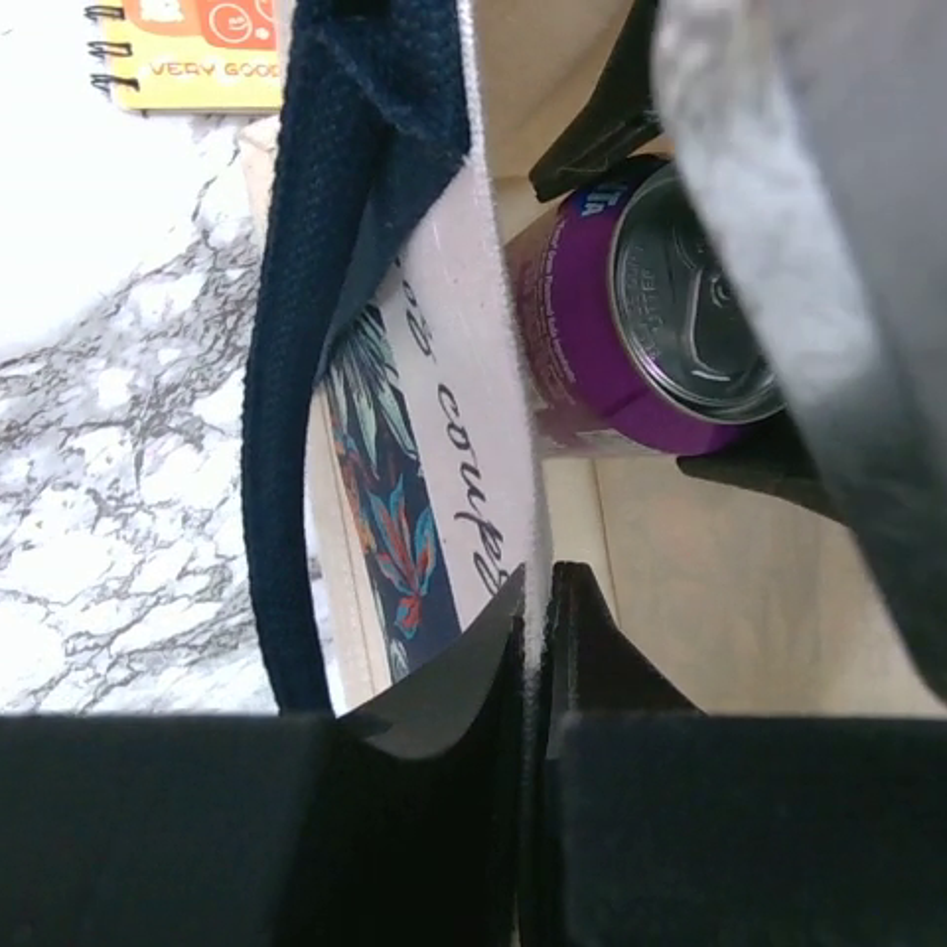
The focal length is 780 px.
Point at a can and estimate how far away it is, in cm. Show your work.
Position in the image: (648, 364)
Edge pixels: (561, 206), (678, 454)
Size in the image = sqrt((678 - 561)^2 + (454 - 206)^2) = 274 px
Actual size ≈ 5.6 cm
Distance = focal length * actual size / size in the image = 780 * 5.6 / 274 = 15.9 cm
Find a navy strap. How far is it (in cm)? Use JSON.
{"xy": [371, 68], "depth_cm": 9.8}
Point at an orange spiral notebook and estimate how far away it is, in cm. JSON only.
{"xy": [170, 54], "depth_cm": 29.0}
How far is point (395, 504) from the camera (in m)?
0.215
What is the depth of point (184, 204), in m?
0.304
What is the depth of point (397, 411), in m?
0.190
